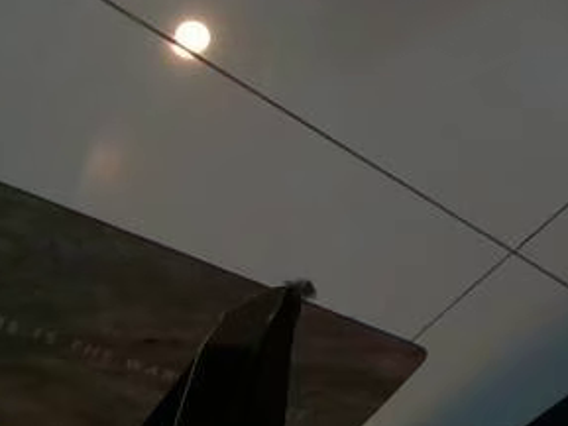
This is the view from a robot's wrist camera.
Query: Pick the nearer of the spot at pixel (506, 24) and the spot at pixel (189, 266).
Result: The spot at pixel (506, 24).
Query: Can you tell how far the spot at pixel (122, 242) is from the camera in cm?
Result: 80.2 cm.
Query: Give me the range from the camera to the spot at pixel (309, 44). Report lengths in cm.
Result: 66.0 cm.
Query: Find the distance between the spot at pixel (451, 87) and the camera. Report lengths in cm.
Result: 68.6 cm.
Query: Does the gap between the lens and the spot at pixel (175, 242) exceed 100 cm?
Result: Nope.
Query: What is the depth value of the spot at pixel (323, 415) in cm?
Result: 95.4 cm.
